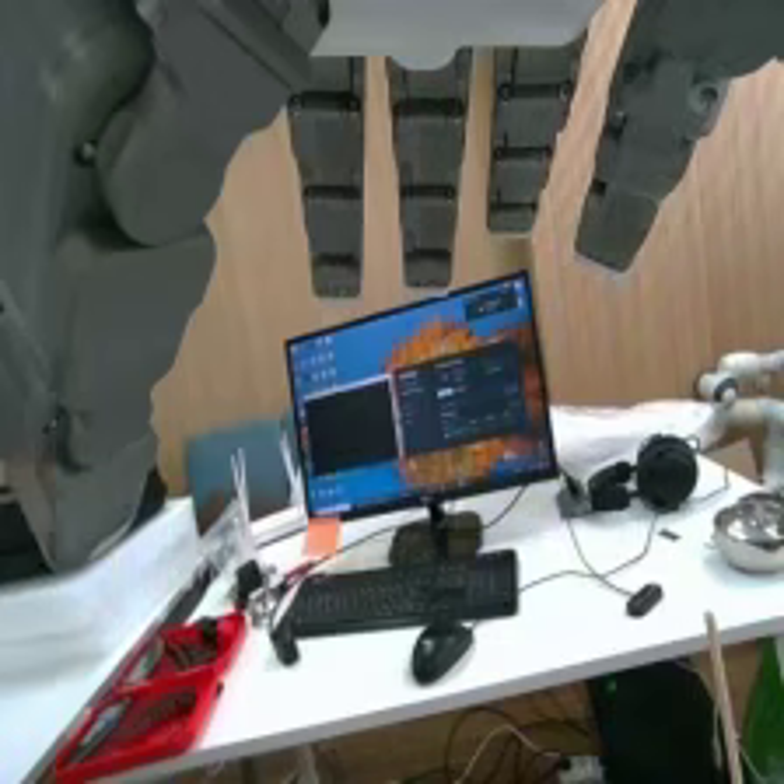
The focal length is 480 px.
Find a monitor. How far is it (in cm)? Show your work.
Location: (446, 397)
Endpoints: (294, 418), (542, 378)
Size in the image = √((542 - 294)² + (418 - 378)²) = 251 px
Physical size ≈ 54.5 cm
Distance = focal length · physical size / size in the image = 480 · 54.5 / 251 = 104.2 cm
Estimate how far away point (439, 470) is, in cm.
102.4
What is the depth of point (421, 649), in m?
0.70
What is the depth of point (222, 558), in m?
1.10
